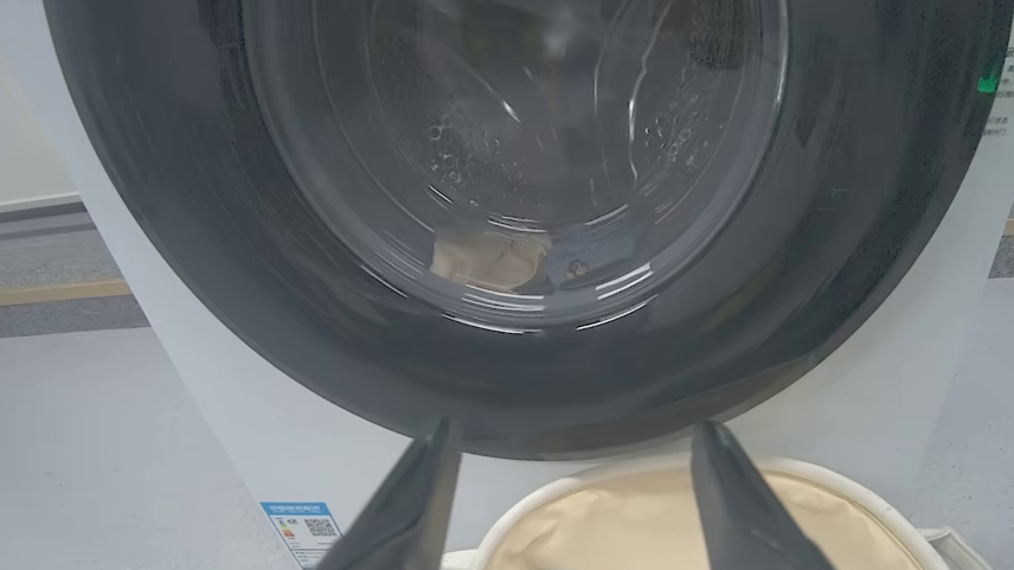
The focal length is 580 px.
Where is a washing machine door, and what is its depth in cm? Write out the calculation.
Position in the image: (883, 198)
Endpoints: (129, 210), (945, 210)
Size in the image = 945 - 129 = 816 px
True size ~ 45.0 cm
Depth = focal length * true size / size in the image = 580 * 45.0 / 816 = 32.0 cm
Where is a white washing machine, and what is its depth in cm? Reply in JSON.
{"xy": [232, 435], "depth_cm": 50.5}
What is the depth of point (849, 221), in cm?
32.1
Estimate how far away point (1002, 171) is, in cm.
33.8
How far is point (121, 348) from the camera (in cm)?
119.1
